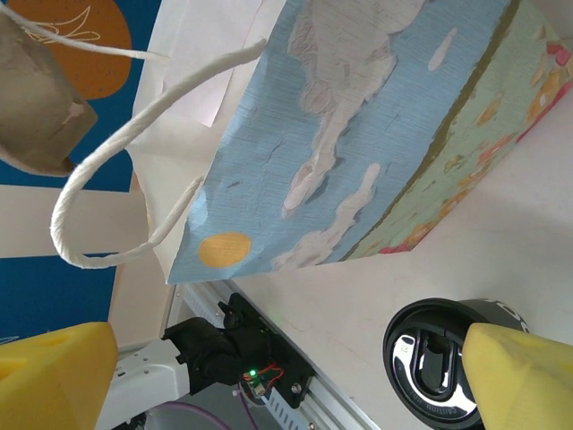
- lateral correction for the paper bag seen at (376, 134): right
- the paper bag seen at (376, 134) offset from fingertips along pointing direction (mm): 118
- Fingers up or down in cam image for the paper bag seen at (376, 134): up
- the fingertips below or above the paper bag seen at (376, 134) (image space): below
